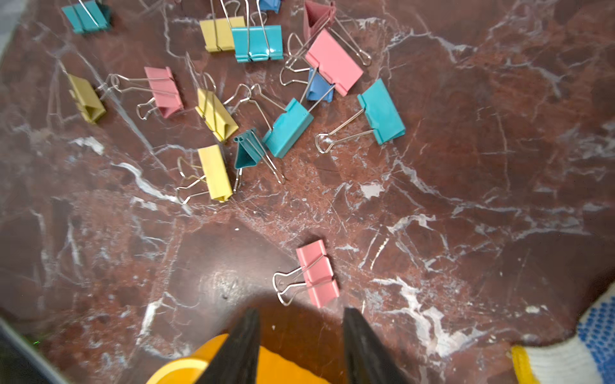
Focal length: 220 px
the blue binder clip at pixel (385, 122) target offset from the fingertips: 7.7 cm right, 5.4 cm up, 14.4 cm forward.
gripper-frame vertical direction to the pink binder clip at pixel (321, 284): Down.
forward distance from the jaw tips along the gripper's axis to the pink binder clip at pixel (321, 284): 8.7 cm.
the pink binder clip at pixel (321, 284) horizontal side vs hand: Right.
